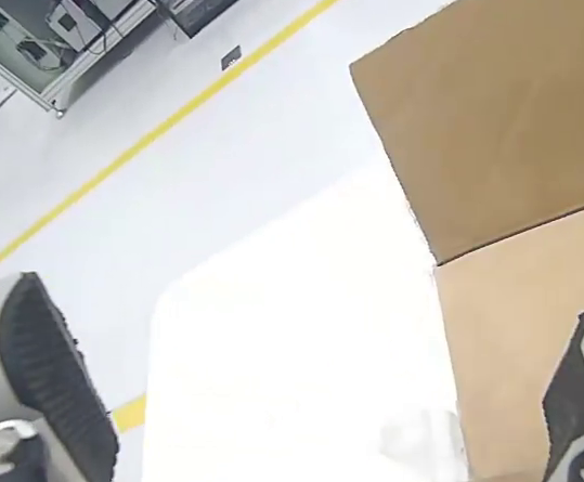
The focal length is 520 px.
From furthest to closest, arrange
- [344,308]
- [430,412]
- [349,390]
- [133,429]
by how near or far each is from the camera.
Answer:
[133,429]
[344,308]
[349,390]
[430,412]

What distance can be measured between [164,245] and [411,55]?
5.934ft

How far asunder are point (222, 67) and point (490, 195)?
2372 mm

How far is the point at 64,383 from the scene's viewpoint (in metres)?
0.106

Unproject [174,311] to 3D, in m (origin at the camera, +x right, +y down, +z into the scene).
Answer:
(-0.157, 0.095, 0.700)

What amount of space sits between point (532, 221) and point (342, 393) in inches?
10.43

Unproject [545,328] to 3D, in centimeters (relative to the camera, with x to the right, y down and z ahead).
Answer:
(12.2, 4.2, 23.9)

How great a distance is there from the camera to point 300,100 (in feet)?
6.424

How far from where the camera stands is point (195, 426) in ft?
1.863

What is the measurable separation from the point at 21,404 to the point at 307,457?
0.417 metres

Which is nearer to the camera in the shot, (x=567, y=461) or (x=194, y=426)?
(x=567, y=461)

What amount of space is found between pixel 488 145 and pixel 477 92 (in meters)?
0.028

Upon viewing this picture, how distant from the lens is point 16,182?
3.439 meters

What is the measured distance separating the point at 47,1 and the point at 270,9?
1.681m

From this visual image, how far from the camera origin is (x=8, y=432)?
84 mm

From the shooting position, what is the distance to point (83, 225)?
251.4 centimetres

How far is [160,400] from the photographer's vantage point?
24.66 inches

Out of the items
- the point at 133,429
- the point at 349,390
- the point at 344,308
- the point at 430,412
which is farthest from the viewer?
the point at 133,429

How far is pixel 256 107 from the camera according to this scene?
2.114 meters

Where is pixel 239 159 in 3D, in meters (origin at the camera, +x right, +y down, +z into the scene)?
(-0.194, -0.303, 2.002)

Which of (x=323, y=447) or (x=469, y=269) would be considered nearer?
(x=469, y=269)

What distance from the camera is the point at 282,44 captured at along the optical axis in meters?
2.267

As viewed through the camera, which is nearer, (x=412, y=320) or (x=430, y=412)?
(x=430, y=412)
